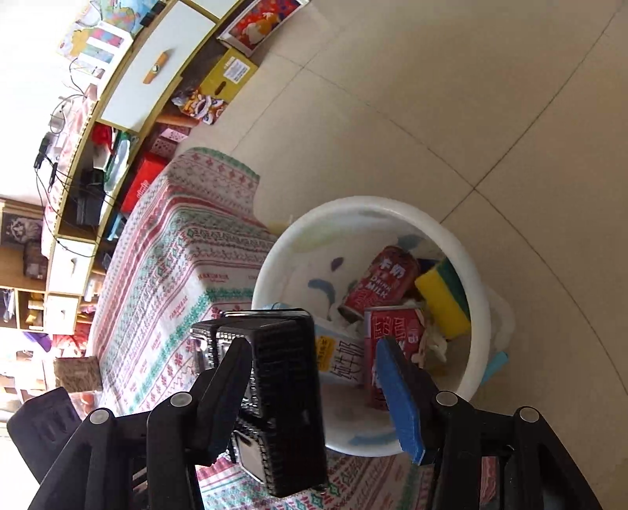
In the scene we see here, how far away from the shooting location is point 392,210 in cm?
18.7

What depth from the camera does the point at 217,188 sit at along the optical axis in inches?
19.21

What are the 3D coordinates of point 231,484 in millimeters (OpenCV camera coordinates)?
(-86, 226, 230)

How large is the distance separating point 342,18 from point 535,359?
99.1 centimetres

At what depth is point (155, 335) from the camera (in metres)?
0.34

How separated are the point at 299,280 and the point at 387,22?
0.76 m

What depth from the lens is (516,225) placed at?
1.288ft

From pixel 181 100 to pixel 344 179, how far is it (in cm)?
72.3

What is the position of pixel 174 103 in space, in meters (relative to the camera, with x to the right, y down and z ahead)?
(-0.507, -0.580, 0.850)

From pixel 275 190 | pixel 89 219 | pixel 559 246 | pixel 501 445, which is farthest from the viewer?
pixel 89 219

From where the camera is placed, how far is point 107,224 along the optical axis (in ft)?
3.46

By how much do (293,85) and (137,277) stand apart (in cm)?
66.0

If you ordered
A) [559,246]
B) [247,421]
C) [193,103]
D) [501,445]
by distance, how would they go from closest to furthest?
[501,445] → [247,421] → [559,246] → [193,103]

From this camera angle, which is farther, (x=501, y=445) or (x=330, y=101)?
(x=330, y=101)

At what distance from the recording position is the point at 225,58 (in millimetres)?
750

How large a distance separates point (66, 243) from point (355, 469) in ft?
4.43

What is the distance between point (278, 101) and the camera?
2.450ft

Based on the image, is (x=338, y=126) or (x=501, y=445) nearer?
(x=501, y=445)

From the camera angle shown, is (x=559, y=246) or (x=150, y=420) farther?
(x=559, y=246)

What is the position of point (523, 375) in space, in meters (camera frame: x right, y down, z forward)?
(0.330, 0.177, 0.355)

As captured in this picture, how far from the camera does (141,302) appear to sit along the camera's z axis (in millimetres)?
368

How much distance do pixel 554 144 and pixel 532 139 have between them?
4.4cm

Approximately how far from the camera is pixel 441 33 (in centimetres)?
48.5
